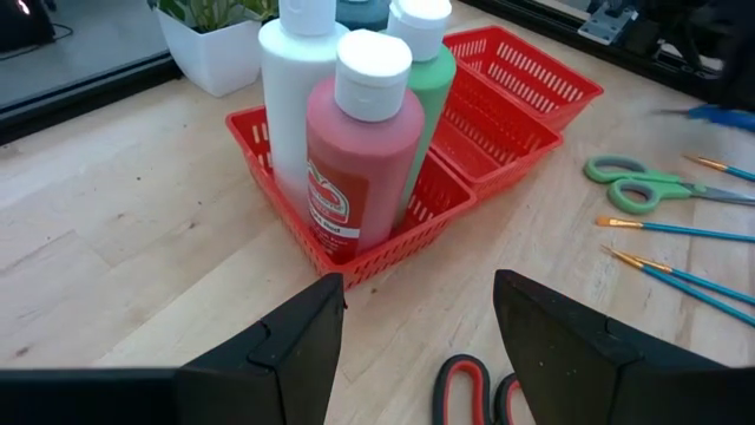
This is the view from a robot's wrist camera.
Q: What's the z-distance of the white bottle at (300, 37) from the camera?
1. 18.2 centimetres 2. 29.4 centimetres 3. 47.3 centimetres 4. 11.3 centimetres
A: 1. 18.2 centimetres
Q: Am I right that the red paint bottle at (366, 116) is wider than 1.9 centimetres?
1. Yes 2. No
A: 1. Yes
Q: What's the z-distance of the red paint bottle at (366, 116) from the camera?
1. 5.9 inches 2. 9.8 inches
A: 1. 5.9 inches
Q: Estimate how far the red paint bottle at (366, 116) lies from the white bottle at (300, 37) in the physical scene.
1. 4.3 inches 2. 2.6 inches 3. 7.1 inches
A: 2. 2.6 inches
